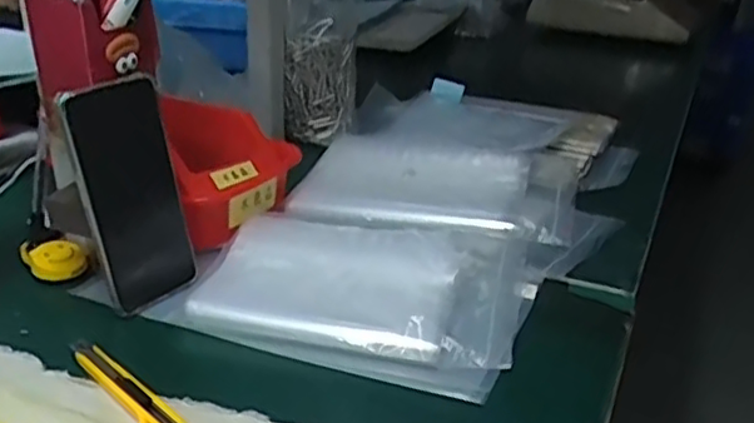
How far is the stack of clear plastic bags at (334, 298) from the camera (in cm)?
61.5
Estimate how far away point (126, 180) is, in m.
0.567
